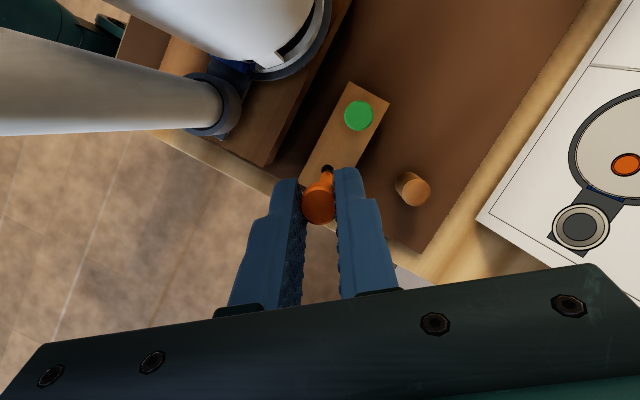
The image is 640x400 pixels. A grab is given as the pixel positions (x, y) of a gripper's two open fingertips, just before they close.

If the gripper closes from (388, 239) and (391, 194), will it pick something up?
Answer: No

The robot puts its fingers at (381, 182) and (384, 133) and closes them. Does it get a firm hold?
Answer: No

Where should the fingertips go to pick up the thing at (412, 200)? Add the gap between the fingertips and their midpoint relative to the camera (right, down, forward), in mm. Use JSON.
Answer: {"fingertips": [[388, 204], [429, 165]], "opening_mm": 41, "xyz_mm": [66, -11, 257]}

